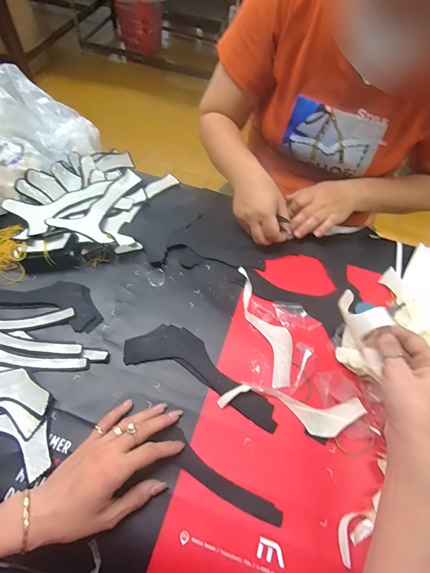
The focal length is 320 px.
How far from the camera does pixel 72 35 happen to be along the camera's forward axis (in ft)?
5.91

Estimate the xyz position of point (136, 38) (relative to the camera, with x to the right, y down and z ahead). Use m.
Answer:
(-0.466, -1.472, 1.878)

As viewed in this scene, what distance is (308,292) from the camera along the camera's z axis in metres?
0.47

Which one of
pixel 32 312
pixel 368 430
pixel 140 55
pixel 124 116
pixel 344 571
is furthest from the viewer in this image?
pixel 140 55

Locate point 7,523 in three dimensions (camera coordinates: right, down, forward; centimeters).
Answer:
(-18.2, 20.7, 27.7)

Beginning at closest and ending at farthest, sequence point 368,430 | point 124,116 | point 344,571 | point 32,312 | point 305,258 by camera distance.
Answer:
1. point 344,571
2. point 368,430
3. point 32,312
4. point 305,258
5. point 124,116

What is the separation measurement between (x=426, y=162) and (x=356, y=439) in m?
0.45

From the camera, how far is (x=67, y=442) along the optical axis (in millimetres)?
352

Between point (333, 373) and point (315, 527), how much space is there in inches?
6.57

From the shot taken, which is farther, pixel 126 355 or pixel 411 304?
pixel 411 304

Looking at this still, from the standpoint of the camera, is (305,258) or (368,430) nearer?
(368,430)

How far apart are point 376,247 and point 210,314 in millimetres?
302

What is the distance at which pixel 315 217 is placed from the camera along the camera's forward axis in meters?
0.50

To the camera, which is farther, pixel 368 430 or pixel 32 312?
pixel 32 312

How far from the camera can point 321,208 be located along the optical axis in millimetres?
508

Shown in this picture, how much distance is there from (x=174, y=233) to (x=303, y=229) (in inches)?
8.09

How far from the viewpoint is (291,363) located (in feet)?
1.35

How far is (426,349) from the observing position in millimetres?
321

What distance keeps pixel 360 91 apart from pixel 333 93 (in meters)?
0.04

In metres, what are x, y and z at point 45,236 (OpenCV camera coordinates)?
(-0.240, -0.070, 0.448)

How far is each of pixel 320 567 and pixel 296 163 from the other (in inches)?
23.02

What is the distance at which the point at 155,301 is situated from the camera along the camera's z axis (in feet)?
1.46

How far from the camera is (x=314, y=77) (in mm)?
480
